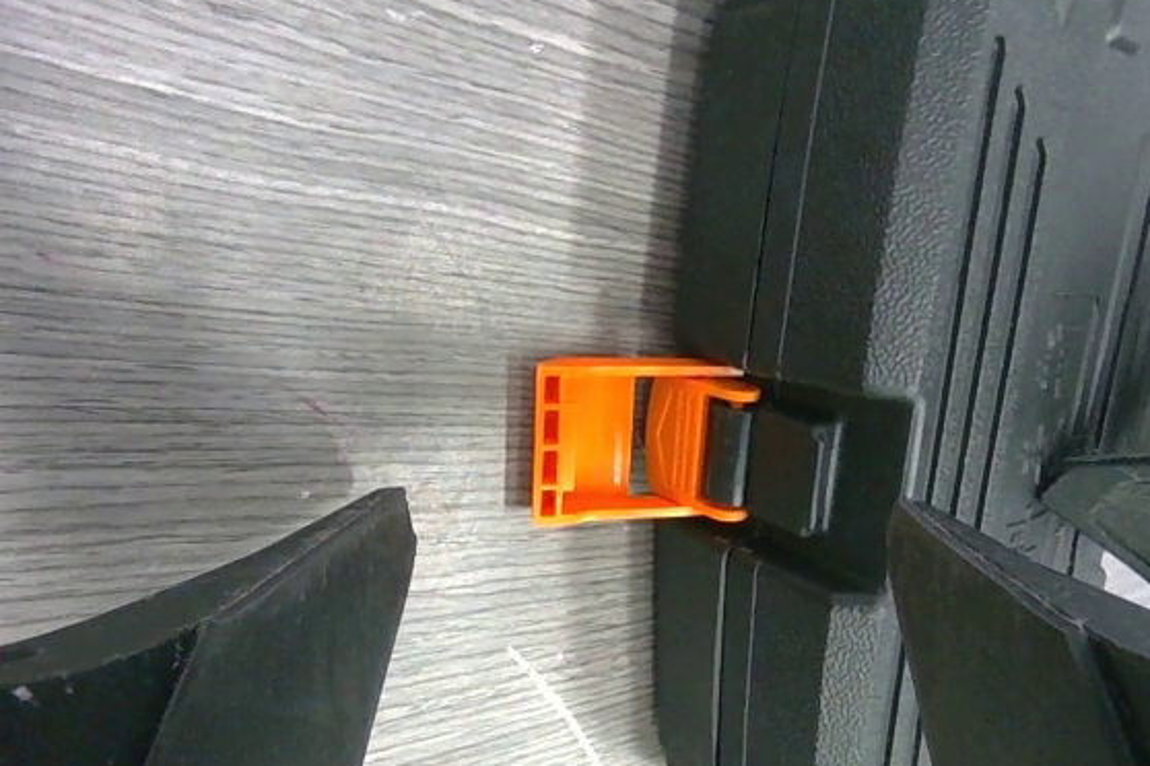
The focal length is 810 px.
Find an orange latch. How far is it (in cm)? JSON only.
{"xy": [584, 394], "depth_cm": 18.2}
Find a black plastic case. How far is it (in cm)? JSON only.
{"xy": [955, 116], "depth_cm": 14.9}
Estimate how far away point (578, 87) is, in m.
0.167
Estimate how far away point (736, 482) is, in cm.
18.2
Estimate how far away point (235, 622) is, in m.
0.086
